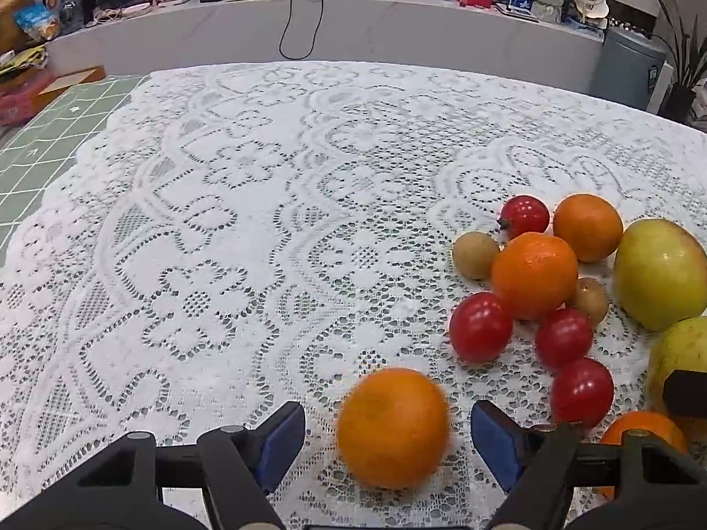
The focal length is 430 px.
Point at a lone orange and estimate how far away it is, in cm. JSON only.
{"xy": [392, 429], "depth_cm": 13.9}
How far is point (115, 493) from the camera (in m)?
0.062
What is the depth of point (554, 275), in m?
0.198
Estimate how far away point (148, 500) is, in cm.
6.2
